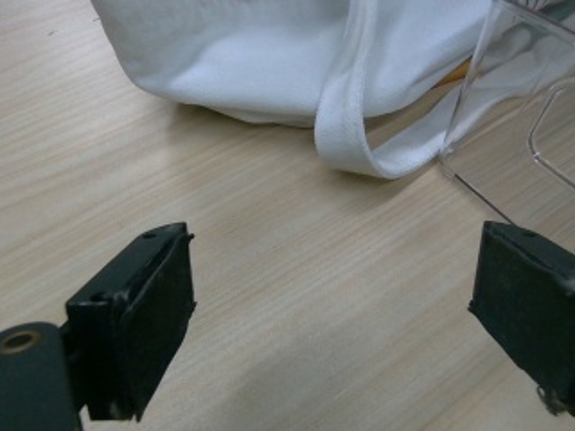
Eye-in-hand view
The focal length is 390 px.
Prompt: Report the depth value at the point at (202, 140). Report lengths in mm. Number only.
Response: 203

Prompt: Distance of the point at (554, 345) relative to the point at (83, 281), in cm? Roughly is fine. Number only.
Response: 16

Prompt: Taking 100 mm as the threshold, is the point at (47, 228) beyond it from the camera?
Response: Yes

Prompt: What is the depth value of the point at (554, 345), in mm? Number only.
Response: 69

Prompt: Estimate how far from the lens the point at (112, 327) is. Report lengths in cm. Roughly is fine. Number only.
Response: 6

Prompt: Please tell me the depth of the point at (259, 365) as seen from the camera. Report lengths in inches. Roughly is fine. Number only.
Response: 5

